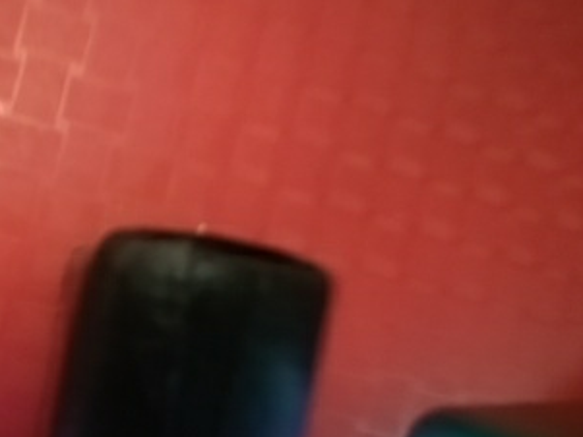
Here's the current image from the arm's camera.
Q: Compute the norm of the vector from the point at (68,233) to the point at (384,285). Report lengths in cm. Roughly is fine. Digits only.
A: 5
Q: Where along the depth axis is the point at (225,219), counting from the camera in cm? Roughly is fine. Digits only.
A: 10
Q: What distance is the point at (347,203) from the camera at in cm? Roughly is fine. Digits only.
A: 10
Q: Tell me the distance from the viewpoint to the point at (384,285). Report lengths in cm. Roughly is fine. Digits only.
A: 10
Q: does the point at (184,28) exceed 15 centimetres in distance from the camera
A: no
